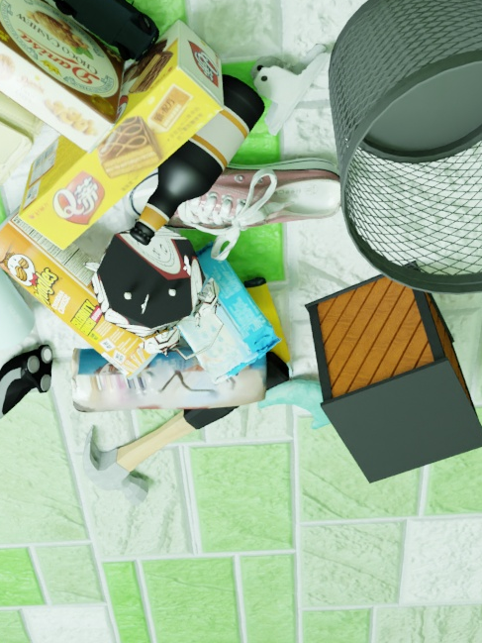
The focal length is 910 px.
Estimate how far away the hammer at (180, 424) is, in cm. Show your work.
Edges: (104, 488), (270, 352)
Actual span across the line of sight: about 28.2 cm
Span in pixels = sqrt((270 - 104)^2 + (488 - 352)^2) = 215 px
Distance from the camera = focal length * actual span / span in pixels = 910 * 28.2 / 215 = 119.4 cm
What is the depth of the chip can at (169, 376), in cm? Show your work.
Edges: (72, 380), (266, 380)
Actual span across the line of sight: about 22.8 cm
Span in pixels = 266 - 72 = 194 px
Distance from the camera = focal length * actual span / span in pixels = 910 * 22.8 / 194 = 106.9 cm
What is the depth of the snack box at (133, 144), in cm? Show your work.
Edges: (35, 228), (213, 50)
Actual span across the line of sight: about 25.0 cm
Span in pixels = sqrt((213 - 35)^2 + (228 - 50)^2) = 252 px
Distance from the camera = focal length * actual span / span in pixels = 910 * 25.0 / 252 = 90.3 cm
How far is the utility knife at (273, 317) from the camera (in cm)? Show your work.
Edges: (254, 278), (286, 363)
Actual span across the line of sight: about 11.1 cm
Span in pixels = sqrt((286 - 254)^2 + (363 - 278)^2) = 91 px
Distance from the camera = focal length * actual span / span in pixels = 910 * 11.1 / 91 = 111.0 cm
